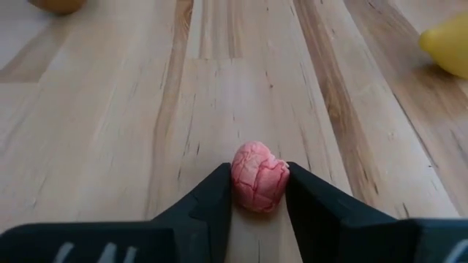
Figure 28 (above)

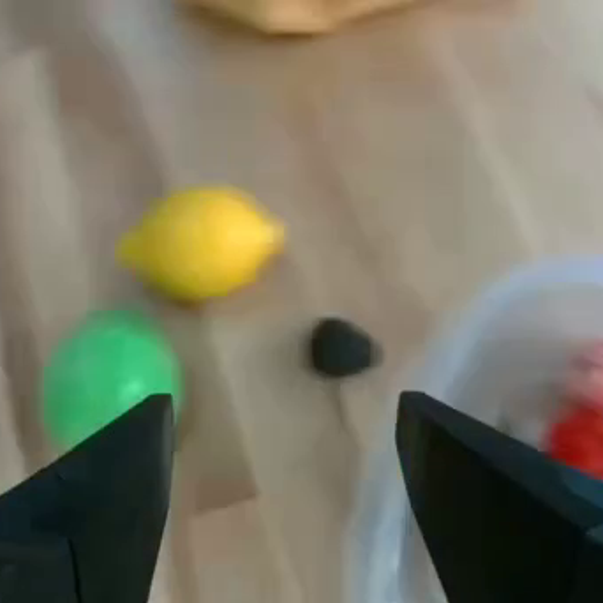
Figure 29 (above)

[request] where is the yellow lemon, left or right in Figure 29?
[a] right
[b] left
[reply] [b]
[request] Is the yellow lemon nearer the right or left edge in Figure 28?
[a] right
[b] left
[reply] [a]
